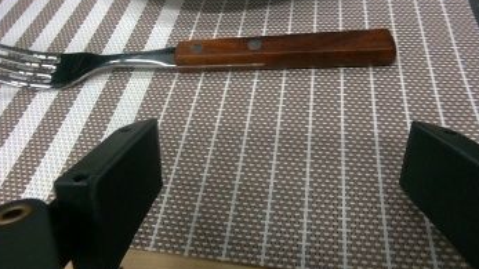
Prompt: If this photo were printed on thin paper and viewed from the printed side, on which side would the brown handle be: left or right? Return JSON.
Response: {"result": "right"}

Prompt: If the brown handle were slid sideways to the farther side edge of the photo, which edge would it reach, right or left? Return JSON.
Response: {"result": "left"}

